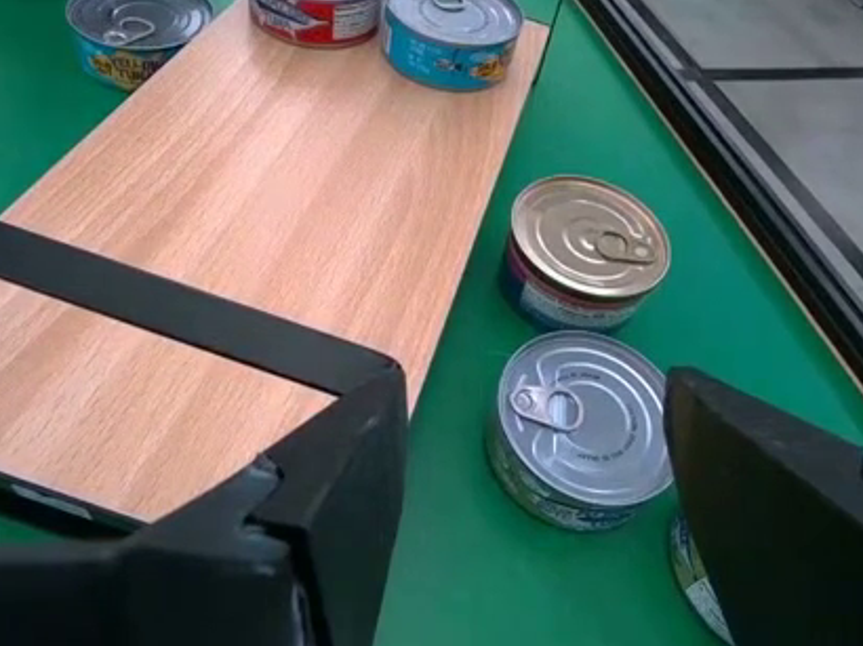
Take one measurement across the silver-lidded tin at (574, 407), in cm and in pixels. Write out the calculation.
True span ≈ 9.1 cm
Opposite edges: (567, 331), (586, 532)
Apparent span = sqrt((586 - 567)^2 + (532 - 331)^2) = 202 px
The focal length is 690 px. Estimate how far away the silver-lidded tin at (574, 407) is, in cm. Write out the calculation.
Distance from the camera = focal length * true span / apparent span = 690 * 9.1 / 202 = 31.1 cm
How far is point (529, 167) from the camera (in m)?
0.46
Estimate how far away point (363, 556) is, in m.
0.08
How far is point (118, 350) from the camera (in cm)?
26.1
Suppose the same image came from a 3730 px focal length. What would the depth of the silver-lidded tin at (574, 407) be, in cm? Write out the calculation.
Distance from the camera = focal length * true span / apparent span = 3730 * 9.1 / 202 = 168.0 cm
